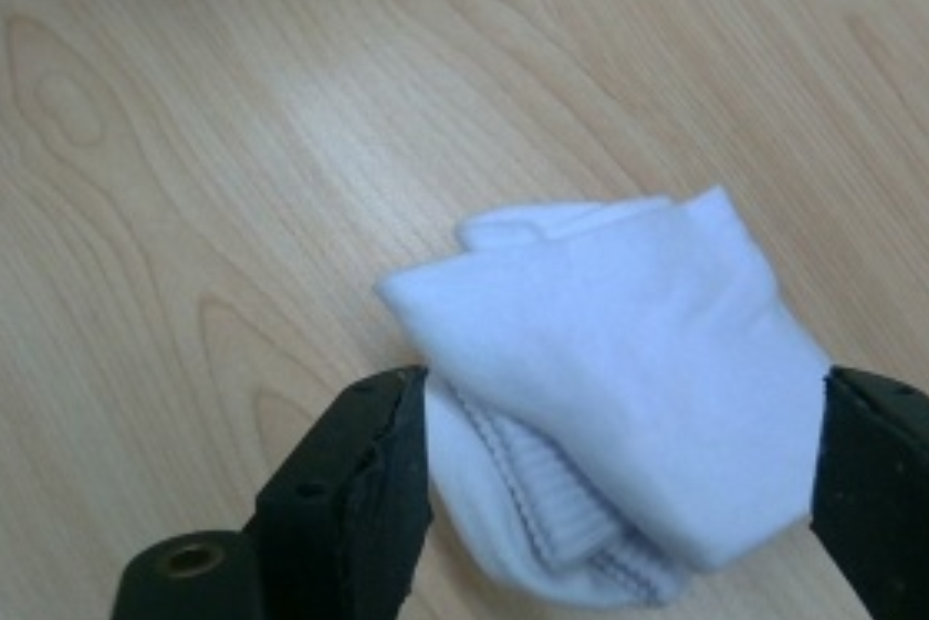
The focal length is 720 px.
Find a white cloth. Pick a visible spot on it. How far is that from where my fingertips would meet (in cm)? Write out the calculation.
Where the fingertips would meet: at (619, 426), depth ≈ 11.2 cm
White cloth: at (628, 366), depth ≈ 15.7 cm
Ahead = object depth - fingertip depth = 15.7 - 11.2 = 4.5 cm
Right of the fingertips ≈ 0.6 cm
Down from the fingertips ≈ -1.0 cm
Straight-line distance = √(ahead² + right² + down²) = √(4.5² + 0.6² + (-1.0)²) = 4.6 cm
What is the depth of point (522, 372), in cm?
15.2
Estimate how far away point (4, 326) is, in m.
0.174
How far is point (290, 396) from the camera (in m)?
0.181
